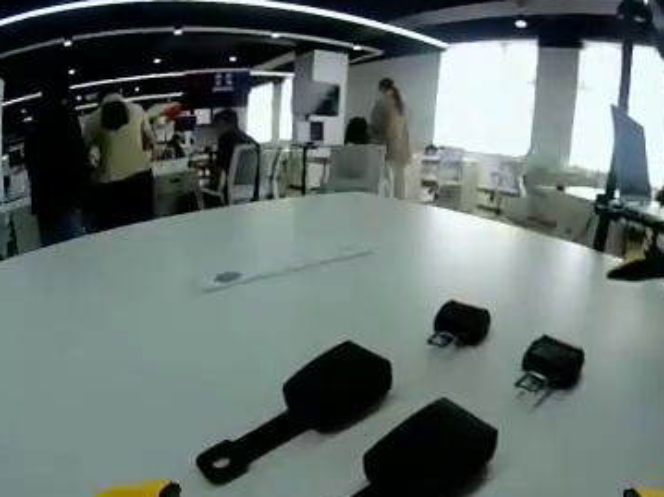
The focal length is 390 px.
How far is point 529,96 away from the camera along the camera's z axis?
3944 mm

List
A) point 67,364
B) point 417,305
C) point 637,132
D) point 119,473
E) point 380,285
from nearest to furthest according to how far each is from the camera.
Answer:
point 119,473 → point 67,364 → point 417,305 → point 380,285 → point 637,132

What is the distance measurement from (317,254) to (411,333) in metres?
0.274

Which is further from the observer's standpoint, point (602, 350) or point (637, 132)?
point (637, 132)

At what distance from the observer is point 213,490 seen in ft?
0.621

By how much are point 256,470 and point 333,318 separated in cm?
20.7

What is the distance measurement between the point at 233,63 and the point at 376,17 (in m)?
2.555

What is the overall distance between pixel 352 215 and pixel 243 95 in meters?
5.440

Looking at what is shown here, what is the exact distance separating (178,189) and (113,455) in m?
2.478

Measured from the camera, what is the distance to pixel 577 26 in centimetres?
325.9

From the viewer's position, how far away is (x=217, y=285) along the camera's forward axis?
0.490m

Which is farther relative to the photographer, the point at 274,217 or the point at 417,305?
the point at 274,217

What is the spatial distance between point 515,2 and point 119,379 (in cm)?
477.9

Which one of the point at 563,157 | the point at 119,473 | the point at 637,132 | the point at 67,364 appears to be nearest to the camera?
the point at 119,473

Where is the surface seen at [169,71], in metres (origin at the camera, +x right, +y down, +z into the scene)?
(-2.729, -2.934, 5.568)

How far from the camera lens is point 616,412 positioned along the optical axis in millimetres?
226

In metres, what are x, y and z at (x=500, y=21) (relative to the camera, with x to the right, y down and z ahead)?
(1.931, -2.948, 3.998)

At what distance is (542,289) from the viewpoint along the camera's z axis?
0.471m

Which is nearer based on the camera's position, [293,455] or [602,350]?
[293,455]

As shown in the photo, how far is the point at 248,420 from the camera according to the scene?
0.250 meters

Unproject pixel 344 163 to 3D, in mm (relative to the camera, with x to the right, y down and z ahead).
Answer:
(81, -610, 2767)

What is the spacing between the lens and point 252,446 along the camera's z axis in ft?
0.728

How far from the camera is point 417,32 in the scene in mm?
4786
